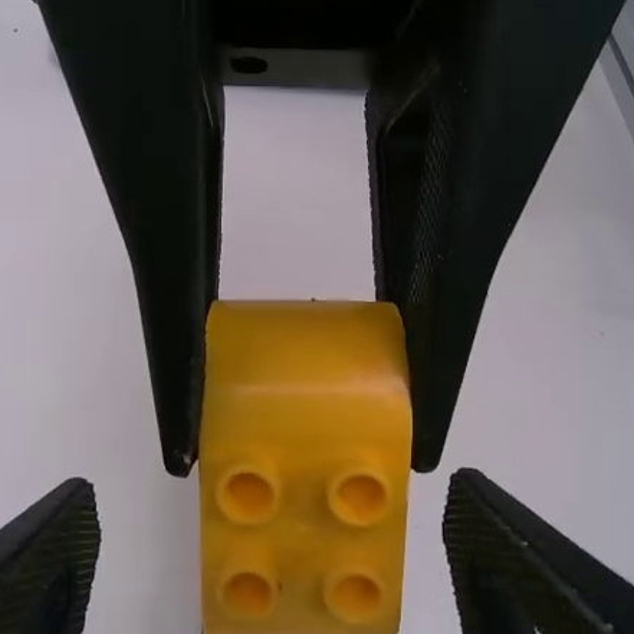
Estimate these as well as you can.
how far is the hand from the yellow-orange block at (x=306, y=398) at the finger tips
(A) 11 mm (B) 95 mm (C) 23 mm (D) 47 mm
C
